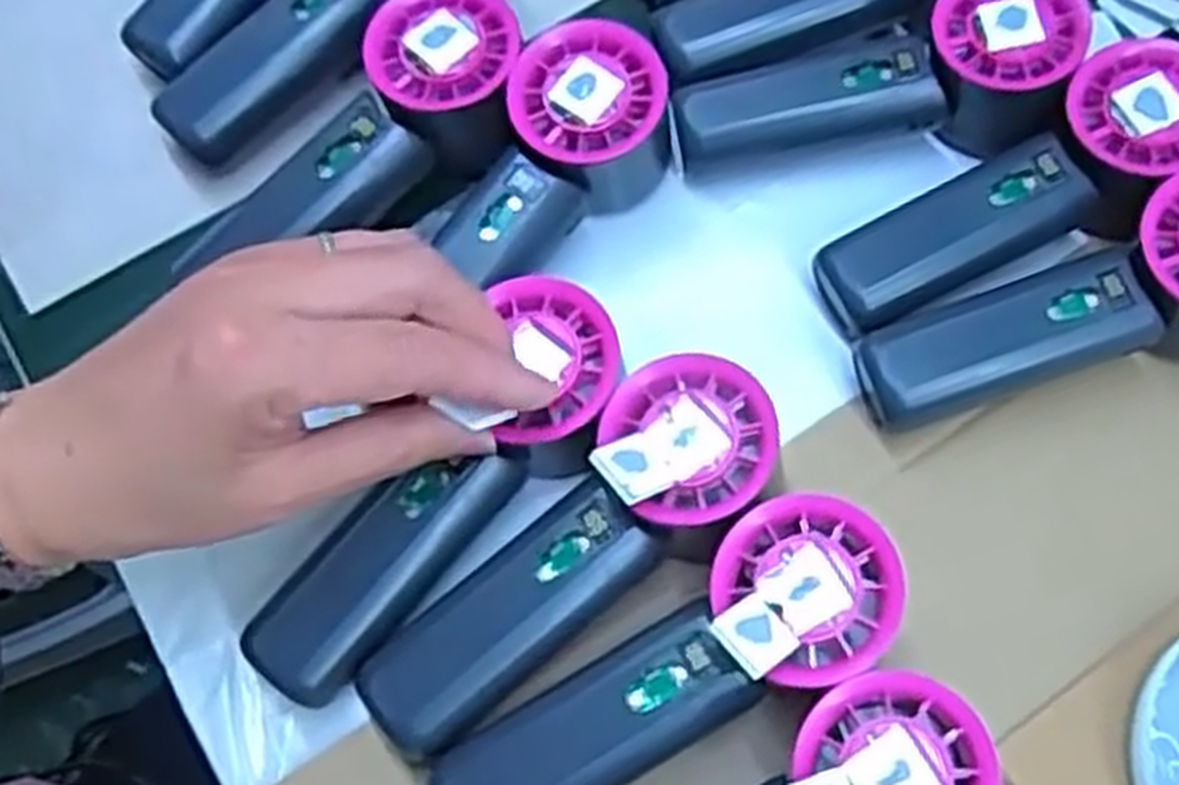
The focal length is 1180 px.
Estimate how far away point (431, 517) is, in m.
0.37
